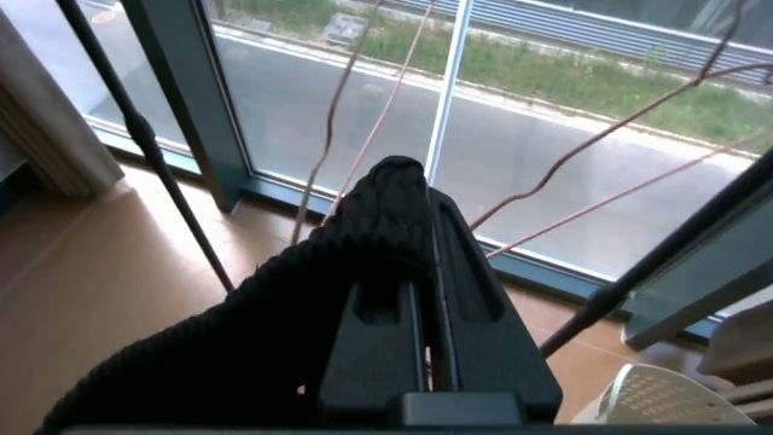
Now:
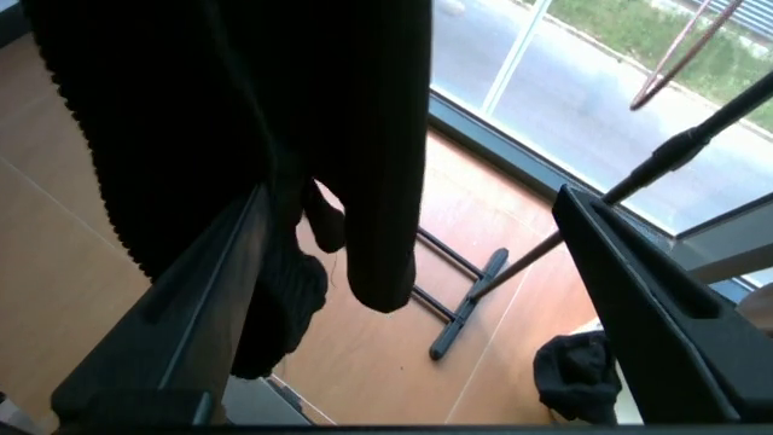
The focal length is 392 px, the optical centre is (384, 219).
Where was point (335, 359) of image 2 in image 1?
out of view
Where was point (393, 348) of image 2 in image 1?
out of view
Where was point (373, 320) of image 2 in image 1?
out of view
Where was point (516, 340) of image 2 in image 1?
out of view
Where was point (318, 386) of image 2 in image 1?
out of view
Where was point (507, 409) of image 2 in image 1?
out of view
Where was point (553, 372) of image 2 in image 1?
out of view
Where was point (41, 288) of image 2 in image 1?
out of view
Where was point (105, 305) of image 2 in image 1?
out of view
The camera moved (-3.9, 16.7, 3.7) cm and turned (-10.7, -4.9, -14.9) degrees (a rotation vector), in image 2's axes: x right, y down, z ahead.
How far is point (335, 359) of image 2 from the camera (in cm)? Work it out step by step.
In image 1: out of view, so can't triangulate
Estimated depth: about 105.3 cm
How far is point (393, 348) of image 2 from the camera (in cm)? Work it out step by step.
In image 1: out of view, so can't triangulate
Estimated depth: about 108.4 cm
